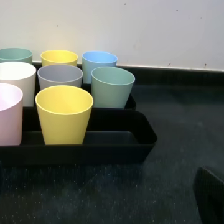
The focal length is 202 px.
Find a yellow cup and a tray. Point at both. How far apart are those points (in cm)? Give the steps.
Yellow cup: pixel (64, 115), depth ≈ 24.1 cm
Tray: pixel (79, 152), depth ≈ 27.1 cm
Gap across the image ≈ 5.3 cm
Depth gap = 27.1 − 24.1 = 3.0 cm
Distance = √(gap across the image² + depth gap²) = √(5.3² + 3.0²) = 6.1 cm
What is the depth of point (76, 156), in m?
0.28
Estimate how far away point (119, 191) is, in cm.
25.7
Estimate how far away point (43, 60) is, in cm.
37.9
